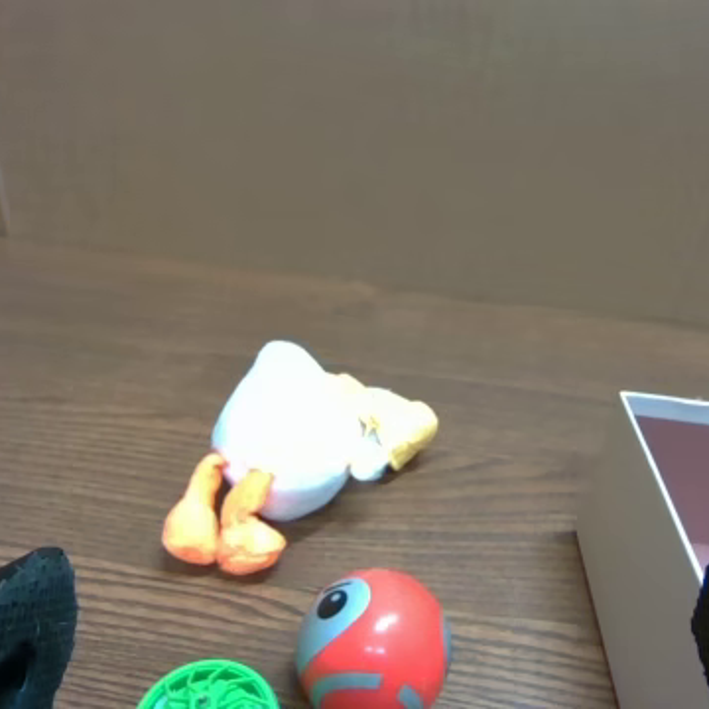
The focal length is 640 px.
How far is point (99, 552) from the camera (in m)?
0.307
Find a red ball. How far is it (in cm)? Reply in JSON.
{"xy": [373, 648], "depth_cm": 21.8}
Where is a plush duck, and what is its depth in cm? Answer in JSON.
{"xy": [312, 430], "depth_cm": 31.8}
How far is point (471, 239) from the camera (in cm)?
57.8
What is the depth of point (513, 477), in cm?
38.8
